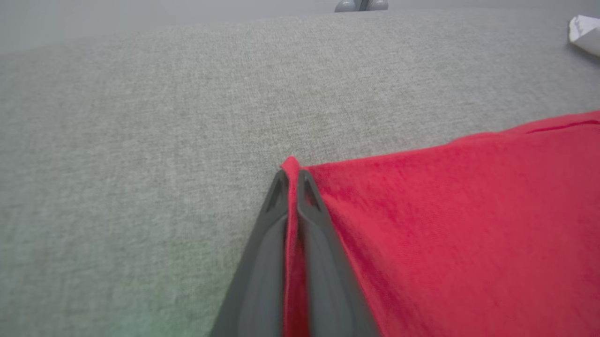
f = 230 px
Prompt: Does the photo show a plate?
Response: No.

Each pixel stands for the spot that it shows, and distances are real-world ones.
Prompt: How far from the spot at pixel (122,93) is the spot at pixel (458,254)?
Response: They're about 17.7 cm apart.

Prompt: how far is the garment near (446,224) from the spot at pixel (376,65) in real life
Response: Looks like 10.0 cm.

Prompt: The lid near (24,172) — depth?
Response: I don't see the lid anywhere in the frame.

